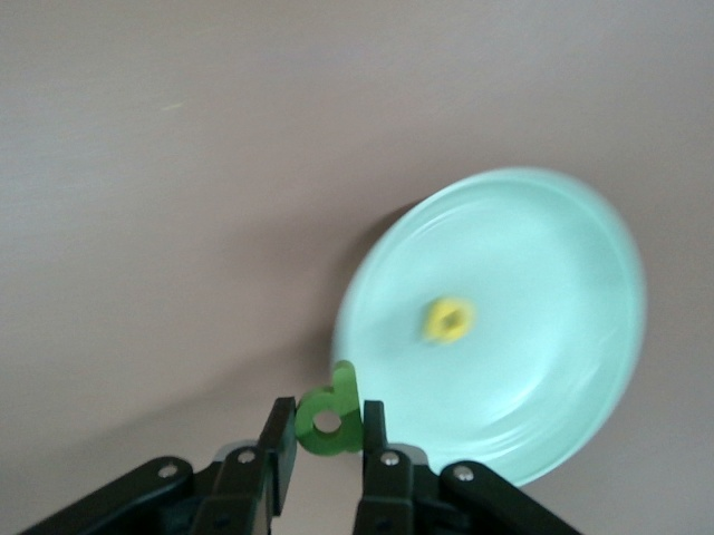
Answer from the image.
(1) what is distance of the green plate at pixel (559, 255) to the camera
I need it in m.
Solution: 0.274 meters from the camera.
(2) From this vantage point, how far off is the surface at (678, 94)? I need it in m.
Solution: About 0.288 meters from the camera.
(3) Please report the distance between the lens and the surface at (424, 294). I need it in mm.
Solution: About 258 millimeters from the camera.
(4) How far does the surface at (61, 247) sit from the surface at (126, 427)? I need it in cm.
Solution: 10.2 centimeters
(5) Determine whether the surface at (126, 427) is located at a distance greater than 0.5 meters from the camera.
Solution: no
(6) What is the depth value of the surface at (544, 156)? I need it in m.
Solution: It's 0.270 meters away.
